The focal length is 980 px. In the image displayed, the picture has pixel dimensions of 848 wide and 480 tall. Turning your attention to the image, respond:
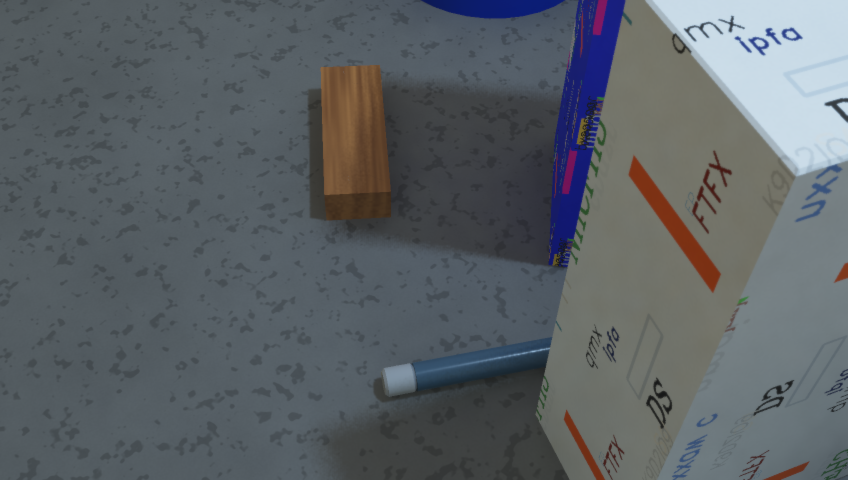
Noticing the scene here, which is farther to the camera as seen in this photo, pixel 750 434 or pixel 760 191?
pixel 750 434

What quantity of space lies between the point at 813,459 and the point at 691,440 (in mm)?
77

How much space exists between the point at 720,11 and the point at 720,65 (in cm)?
1.7

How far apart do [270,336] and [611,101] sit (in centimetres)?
18.2

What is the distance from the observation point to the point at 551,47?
469 millimetres

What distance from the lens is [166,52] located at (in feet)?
1.51

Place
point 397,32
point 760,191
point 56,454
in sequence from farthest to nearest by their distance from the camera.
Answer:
point 397,32 → point 56,454 → point 760,191

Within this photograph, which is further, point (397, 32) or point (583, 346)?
point (397, 32)

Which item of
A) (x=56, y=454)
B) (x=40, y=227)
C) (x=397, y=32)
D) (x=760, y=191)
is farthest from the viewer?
(x=397, y=32)

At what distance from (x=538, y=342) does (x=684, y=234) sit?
0.479 feet

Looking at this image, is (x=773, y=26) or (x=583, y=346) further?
(x=583, y=346)

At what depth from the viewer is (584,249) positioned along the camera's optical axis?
0.26 m

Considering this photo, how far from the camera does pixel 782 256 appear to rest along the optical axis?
0.19 metres

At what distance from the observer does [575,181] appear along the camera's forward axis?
0.35m

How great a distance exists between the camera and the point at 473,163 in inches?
16.52

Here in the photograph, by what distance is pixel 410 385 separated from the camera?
1.120 ft

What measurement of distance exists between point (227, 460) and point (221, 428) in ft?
0.04

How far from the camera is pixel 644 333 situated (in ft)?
0.80

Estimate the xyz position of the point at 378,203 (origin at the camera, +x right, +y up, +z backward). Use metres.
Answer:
(-0.018, 0.015, -0.392)

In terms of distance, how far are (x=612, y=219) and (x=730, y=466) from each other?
8.6cm

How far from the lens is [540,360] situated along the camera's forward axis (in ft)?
1.14

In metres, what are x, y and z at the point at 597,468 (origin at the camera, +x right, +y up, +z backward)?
(0.053, -0.070, -0.300)

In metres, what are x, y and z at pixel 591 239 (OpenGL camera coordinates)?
(0.044, 0.000, -0.257)
